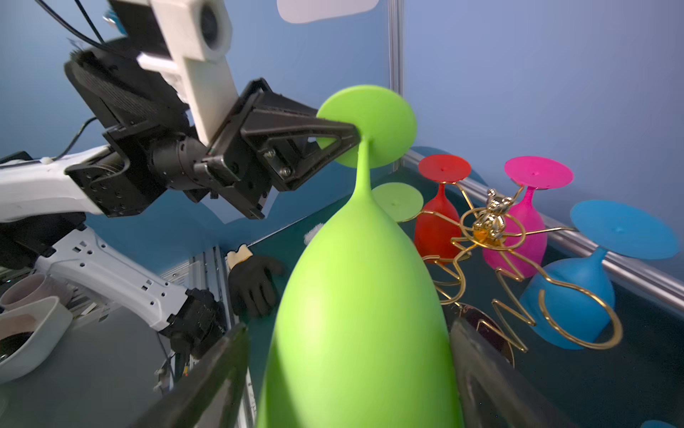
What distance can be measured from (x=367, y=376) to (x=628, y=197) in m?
0.644

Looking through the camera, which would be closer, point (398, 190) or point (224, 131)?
point (224, 131)

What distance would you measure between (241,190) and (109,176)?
0.518ft

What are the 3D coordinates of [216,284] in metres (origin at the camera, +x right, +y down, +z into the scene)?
(-0.351, 0.228, 0.661)

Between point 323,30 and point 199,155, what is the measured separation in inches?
24.09

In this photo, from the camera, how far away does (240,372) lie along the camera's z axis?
81 millimetres

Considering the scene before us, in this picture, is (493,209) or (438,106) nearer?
(493,209)

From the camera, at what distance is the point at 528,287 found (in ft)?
1.120

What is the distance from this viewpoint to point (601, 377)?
39.1 cm

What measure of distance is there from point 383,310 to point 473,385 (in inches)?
1.33

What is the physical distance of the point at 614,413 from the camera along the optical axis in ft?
1.173

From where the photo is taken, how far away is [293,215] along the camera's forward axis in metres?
0.847

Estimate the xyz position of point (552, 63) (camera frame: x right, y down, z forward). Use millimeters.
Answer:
(404, -239, 465)

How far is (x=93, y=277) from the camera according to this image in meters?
0.364

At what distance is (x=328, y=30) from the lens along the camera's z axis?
2.209 feet

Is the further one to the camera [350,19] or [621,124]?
[350,19]

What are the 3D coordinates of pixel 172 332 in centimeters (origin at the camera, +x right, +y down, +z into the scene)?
(-30.7, 22.9, 43.1)

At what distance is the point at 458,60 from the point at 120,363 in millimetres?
1044

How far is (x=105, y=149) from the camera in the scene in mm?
239

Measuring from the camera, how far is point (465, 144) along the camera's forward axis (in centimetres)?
70.5

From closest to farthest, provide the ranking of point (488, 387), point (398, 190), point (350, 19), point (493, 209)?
point (488, 387)
point (493, 209)
point (398, 190)
point (350, 19)

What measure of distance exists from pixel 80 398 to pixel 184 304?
1.007 ft

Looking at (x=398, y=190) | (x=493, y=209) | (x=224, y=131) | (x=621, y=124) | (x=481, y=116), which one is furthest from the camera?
(x=481, y=116)
